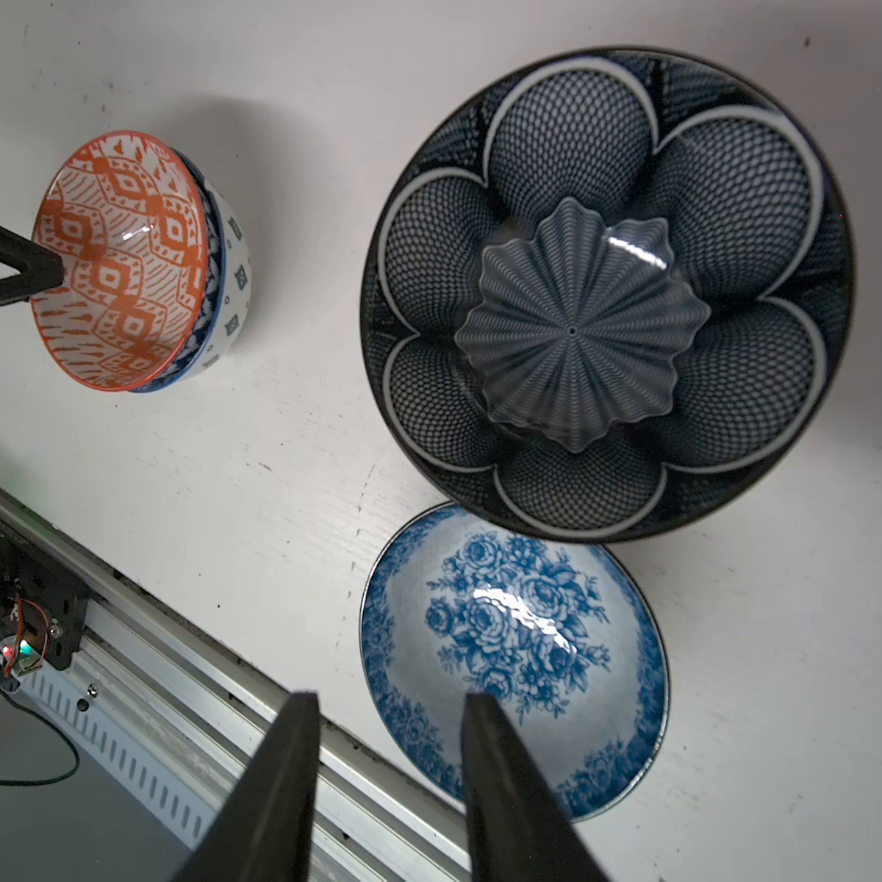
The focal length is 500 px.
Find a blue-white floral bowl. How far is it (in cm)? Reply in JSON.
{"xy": [501, 614], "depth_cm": 23.4}
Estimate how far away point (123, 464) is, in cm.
34.1
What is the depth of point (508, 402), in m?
0.168
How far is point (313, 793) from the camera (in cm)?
9.4
